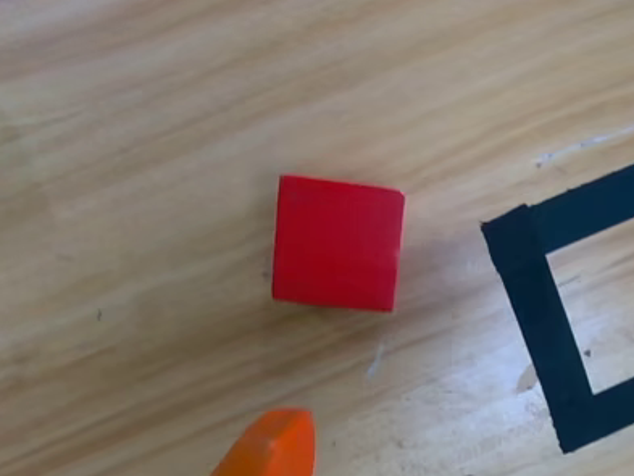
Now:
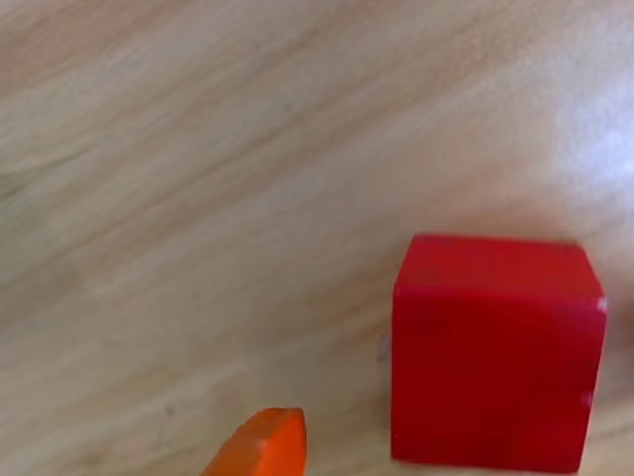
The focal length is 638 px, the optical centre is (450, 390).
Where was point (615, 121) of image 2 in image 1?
[416, 126]
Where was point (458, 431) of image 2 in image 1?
[317, 274]
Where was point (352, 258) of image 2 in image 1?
[251, 201]
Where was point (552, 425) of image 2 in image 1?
[375, 270]
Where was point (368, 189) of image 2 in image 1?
[265, 156]
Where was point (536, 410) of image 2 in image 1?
[365, 259]
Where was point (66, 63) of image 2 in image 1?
[73, 60]
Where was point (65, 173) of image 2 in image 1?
[55, 129]
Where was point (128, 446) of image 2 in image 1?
[57, 345]
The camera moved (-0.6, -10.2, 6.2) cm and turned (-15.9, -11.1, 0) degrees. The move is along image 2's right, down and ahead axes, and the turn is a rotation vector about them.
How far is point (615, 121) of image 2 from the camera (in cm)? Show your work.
Match in image 1: (416, 126)
Lens distortion: small
With the camera's turn undone = (416, 126) rotated by (15.9, 11.1, 0) degrees = (546, -120)
Parallax in y = -120 − 121 = -241 px
Pixels from centre = -120 − 390 = -510 px
Depth = (focal length × move down − pixels from centre × move ahead) / parallax = (638 × (-10.2) − (-510) × 6.2) / (-241) = (-6507.6 − (-3162)) / (-241) = -3345.6 / (-241) = 13.9 cm
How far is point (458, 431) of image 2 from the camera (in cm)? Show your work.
Match in image 1: (317, 274)
Lens distortion: small
With the camera's turn undone = (317, 274) rotated by (15.9, 11.1, 0) degrees = (437, 81)
Parallax in y = 81 − 431 = -350 px
Pixels from centre = 81 − 390 = -309 px
Depth = (focal length × move down − pixels from centre × move ahead) / parallax = (638 × (-10.2) − (-309) × 6.2) / (-350) = (-6507.6 − (-1915.8)) / (-350) = -4591.8 / (-350) = 13.1 cm
